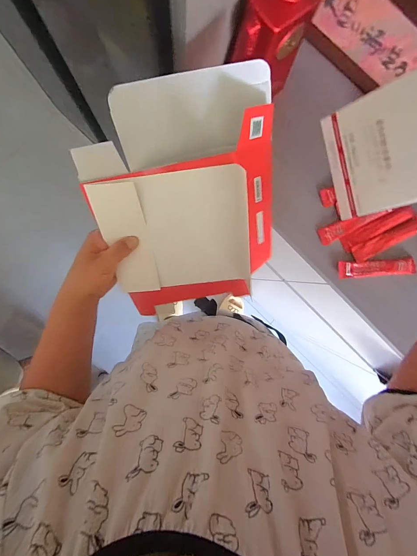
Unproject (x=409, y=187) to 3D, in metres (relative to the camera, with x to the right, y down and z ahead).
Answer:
(0.211, -0.095, 0.277)

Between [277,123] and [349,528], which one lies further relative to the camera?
[277,123]

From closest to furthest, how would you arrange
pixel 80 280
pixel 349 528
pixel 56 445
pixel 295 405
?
pixel 349 528
pixel 56 445
pixel 295 405
pixel 80 280

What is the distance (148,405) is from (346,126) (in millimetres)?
362

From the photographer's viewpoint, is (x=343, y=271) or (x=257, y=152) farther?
(x=343, y=271)

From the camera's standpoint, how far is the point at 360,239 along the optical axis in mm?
457

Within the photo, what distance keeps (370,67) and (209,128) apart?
33.5 centimetres

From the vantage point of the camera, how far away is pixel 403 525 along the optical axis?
17.5 centimetres

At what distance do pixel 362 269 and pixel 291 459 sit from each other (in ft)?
1.150

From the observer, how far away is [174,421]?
0.229 meters

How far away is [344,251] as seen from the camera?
1.506 feet

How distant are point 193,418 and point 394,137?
0.339 m

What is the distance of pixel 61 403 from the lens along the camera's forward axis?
1.077 ft

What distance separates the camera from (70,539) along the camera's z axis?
155 mm

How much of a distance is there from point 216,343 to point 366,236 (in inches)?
12.81

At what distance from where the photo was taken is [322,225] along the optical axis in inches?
17.75

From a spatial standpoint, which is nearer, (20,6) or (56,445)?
(56,445)

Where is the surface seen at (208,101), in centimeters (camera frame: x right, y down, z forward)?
(0.0, -19.5, 29.4)

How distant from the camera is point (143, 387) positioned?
26.4cm

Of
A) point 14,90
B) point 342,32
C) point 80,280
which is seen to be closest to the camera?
point 80,280

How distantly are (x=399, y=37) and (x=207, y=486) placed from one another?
59.1 centimetres

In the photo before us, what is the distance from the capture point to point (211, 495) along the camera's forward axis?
182 mm

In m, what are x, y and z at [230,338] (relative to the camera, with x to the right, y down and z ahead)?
(0.030, 0.085, 0.372)
